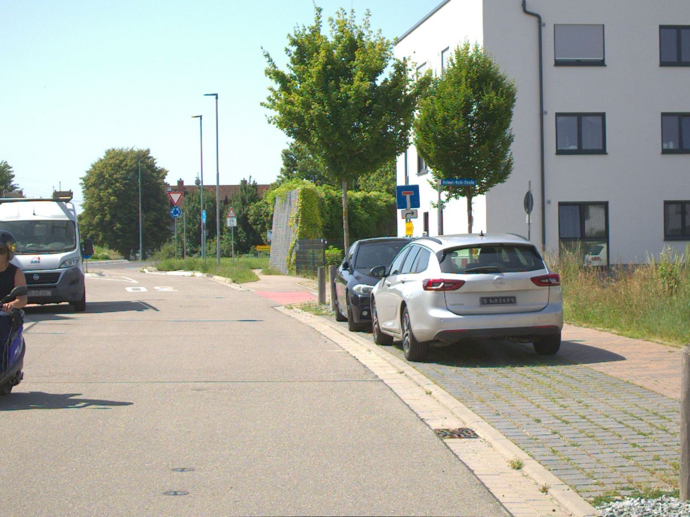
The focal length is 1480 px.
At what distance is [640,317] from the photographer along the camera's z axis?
22.1 m

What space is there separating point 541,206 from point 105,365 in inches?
1223

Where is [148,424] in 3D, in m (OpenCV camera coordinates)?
(-1.61, 1.35, 12.11)

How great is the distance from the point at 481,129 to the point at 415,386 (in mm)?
22372

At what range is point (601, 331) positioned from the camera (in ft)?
70.6

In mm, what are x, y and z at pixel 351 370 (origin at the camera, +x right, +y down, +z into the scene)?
(79, 1280, 16950)

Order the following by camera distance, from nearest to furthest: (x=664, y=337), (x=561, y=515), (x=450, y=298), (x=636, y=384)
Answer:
(x=561, y=515) → (x=636, y=384) → (x=450, y=298) → (x=664, y=337)

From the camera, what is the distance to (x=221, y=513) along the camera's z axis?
8346mm

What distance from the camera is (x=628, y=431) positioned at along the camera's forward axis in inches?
447

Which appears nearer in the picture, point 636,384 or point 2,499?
point 2,499

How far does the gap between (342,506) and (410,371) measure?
8.35 meters

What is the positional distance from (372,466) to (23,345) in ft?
16.8

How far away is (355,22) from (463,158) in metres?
7.82

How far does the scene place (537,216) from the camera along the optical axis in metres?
47.2

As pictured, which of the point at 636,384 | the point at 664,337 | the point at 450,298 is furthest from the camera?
the point at 664,337

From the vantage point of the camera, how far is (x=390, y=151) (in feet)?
100

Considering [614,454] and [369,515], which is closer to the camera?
[369,515]

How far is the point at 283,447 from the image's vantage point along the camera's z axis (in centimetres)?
1084

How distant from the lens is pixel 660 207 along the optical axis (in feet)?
157

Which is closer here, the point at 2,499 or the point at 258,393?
the point at 2,499

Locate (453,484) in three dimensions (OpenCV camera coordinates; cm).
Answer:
(68, 141, 930)

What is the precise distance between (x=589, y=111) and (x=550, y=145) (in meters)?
1.69

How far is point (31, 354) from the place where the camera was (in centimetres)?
1390
